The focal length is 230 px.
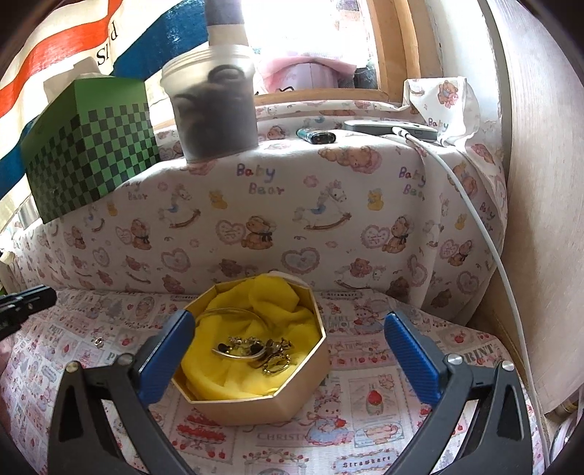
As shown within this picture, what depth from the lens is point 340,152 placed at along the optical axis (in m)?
0.157

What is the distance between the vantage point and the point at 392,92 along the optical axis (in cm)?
24.9

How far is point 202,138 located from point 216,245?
0.101 meters

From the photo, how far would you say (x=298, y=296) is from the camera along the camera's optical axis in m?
0.178

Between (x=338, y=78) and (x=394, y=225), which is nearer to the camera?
(x=394, y=225)

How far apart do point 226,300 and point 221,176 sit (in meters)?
0.107

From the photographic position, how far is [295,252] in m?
0.211

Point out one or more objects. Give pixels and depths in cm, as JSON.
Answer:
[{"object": "box", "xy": [255, 402], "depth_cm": 9.6}]

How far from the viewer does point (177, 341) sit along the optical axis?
0.269 ft

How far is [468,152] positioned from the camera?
139 mm

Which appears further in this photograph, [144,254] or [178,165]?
[144,254]

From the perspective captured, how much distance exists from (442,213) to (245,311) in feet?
0.668

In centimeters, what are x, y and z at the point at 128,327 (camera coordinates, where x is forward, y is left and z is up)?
(19.9, 19.0, -9.5)

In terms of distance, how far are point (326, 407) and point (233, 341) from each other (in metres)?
0.090

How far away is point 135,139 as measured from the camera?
0.203 m

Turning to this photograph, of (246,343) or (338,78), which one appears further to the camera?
(338,78)

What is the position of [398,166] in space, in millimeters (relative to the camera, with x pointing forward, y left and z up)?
(159, -88, 66)

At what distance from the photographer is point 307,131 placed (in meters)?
0.195
